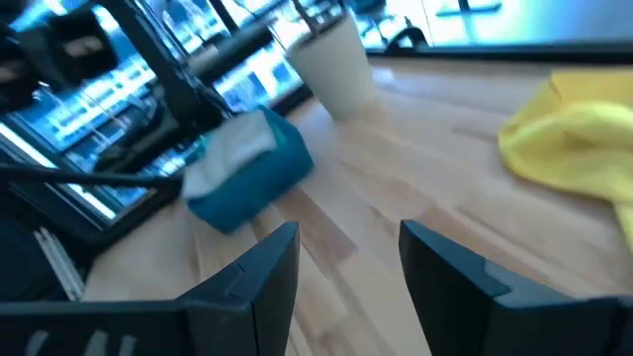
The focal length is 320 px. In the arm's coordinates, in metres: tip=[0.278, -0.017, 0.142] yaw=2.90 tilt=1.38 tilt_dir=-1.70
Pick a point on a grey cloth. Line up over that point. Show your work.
Grey cloth: pixel (232, 152)
Where the gripper would land: below the picture
Error right in the picture ≈ -0.201 m
Error up in the picture ≈ 0.341 m
Picture right, in the arm's axes = (cos(yaw), sin(yaw)) = (cos(2.90), sin(2.90)) = (-0.971, 0.239)
Picture up, in the arm's axes = (-sin(yaw), cos(yaw)) = (-0.239, -0.971)
Move = error right × picture right + error up × picture up = -0.201 × (-0.971, 0.239) + 0.341 × (-0.239, -0.971) = (0.114, -0.379) m
Target = tip + move = (0.278, -0.017) + (0.114, -0.379) = (0.392, -0.396) m
Distance to move = √(0.114² + (-0.379)²) = 0.396 m
Lined up before the move (within 0.02 m)? 0.396 ≥ 0.02, so no
